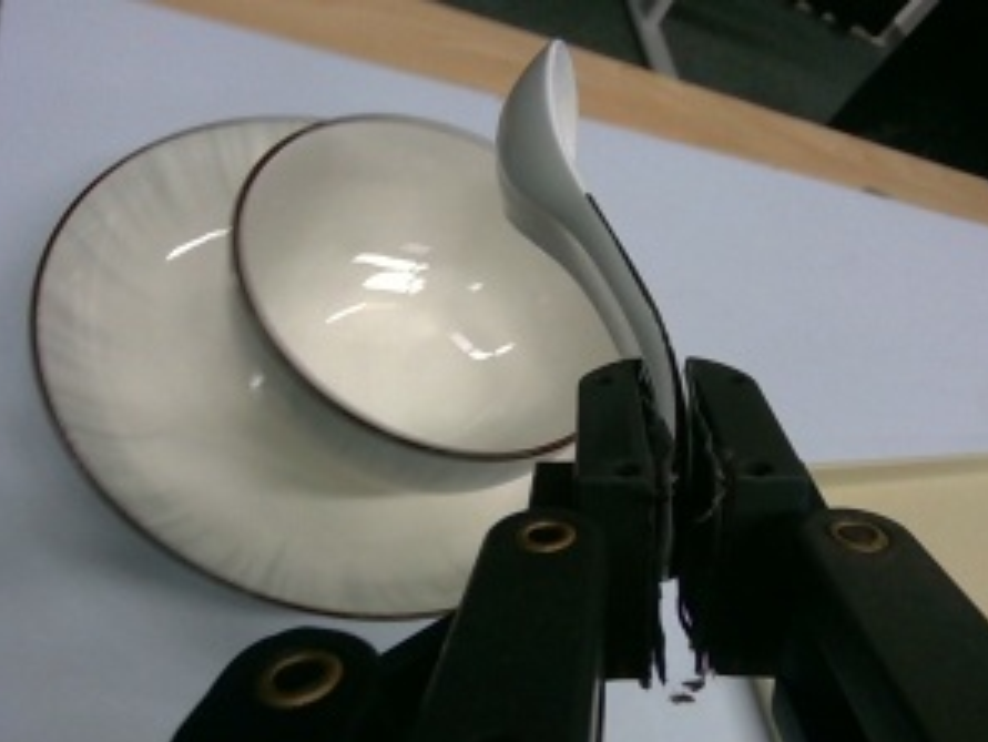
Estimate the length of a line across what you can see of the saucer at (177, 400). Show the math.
Actual size ≈ 15.6 cm
Edges: (117, 166), (398, 615)
Size in pixels = √((398 - 117)² + (615 - 166)²) = 530 px
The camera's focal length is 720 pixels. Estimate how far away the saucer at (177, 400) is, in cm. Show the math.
Distance = focal length · actual size / size in pixels = 720 · 15.6 / 530 = 21.2 cm
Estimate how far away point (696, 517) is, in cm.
8.6
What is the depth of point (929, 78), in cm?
134.8
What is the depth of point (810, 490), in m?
0.081
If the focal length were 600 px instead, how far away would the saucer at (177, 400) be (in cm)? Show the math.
Distance = focal length · actual size / size in pixels = 600 · 15.6 / 530 = 17.7 cm
